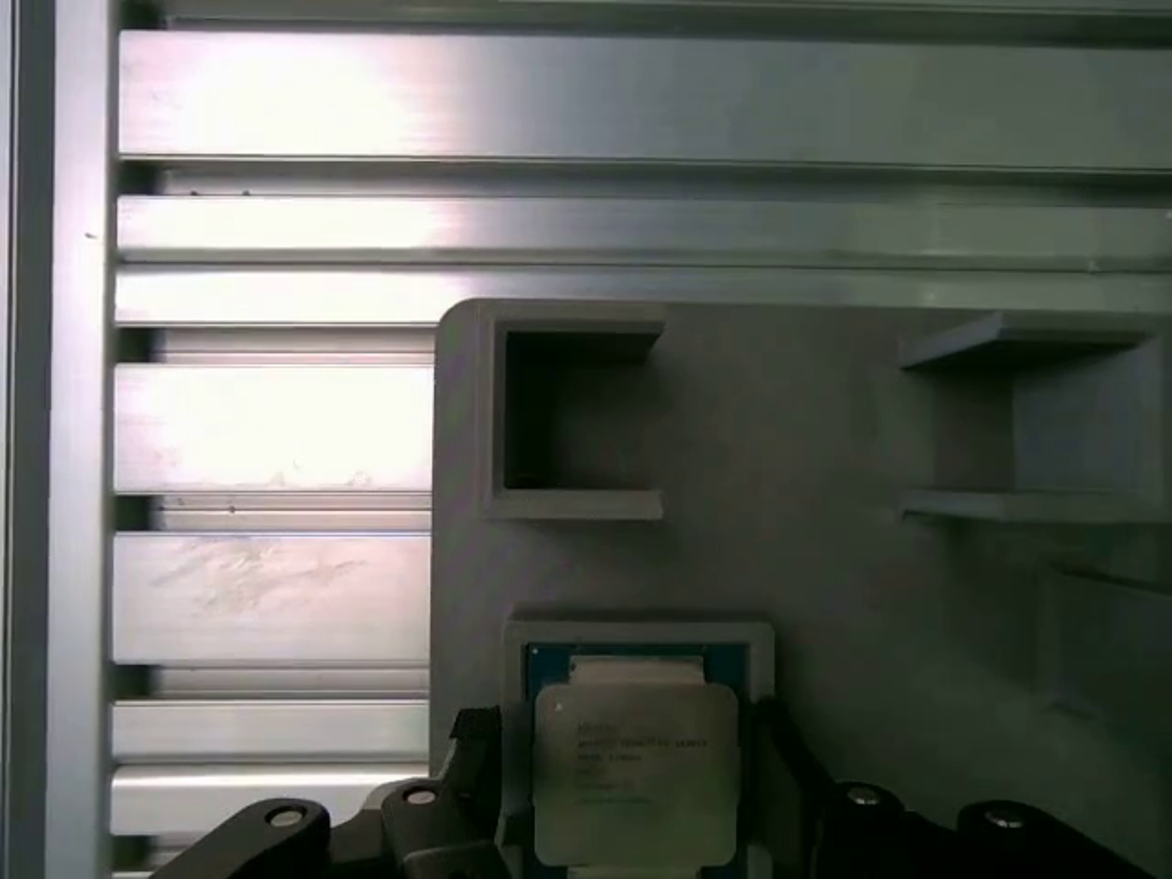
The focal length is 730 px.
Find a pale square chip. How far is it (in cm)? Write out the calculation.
Pixel: (636, 760)
Edge pixels: (533, 776), (738, 776)
Span in the image = 738 - 533 = 205 px
True span: about 4.3 cm
Distance = focal length * true span / span in the image = 730 * 4.3 / 205 = 15.3 cm
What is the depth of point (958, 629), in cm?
16.8
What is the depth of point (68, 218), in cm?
17.1
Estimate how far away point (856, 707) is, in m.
0.167
